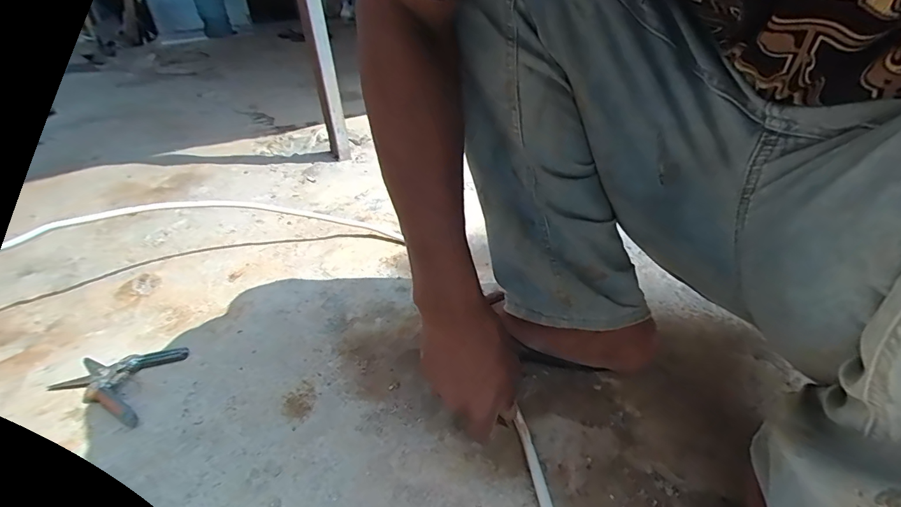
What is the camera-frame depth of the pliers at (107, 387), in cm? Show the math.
Opposite edges: (47, 389), (189, 351)
True size across the view ≈ 18.0 cm
Apparent size = √((189 - 47)² + (389 - 351)²) = 147 px
Focal length ≈ 420 px
Distance from the camera = focal length × true size / apparent size = 420 × 18.0 / 147 = 51.4 cm
